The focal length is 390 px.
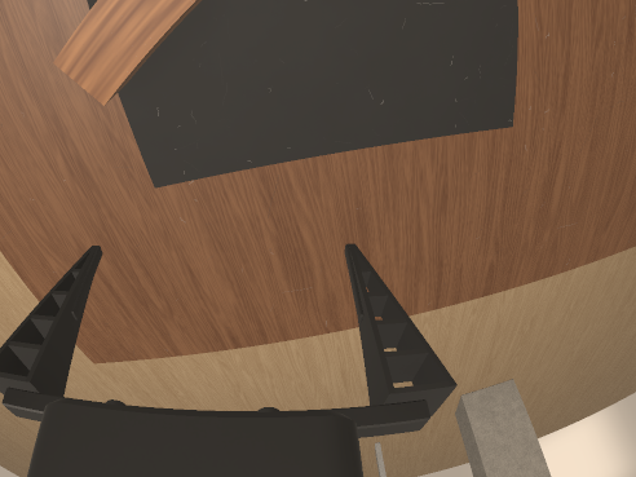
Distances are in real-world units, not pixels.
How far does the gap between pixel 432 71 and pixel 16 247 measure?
18.42 inches

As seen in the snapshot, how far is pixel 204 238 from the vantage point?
1.239 feet

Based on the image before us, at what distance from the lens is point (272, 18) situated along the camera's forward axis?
10.11 inches

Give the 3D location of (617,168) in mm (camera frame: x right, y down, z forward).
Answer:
(376, -80, 387)

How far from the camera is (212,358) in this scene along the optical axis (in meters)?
1.75

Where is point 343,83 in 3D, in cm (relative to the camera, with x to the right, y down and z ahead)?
(2.2, -12.3, 29.7)

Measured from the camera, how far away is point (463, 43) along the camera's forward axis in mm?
283

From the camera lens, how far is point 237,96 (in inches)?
11.50

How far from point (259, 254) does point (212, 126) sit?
0.477ft

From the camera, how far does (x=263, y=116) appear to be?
0.31 metres

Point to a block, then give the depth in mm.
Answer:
(129, 22), 197 mm

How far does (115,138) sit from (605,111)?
0.50m

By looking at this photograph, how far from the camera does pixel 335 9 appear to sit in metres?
0.26

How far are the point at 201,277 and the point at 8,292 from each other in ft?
5.20

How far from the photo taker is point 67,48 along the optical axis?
198 mm
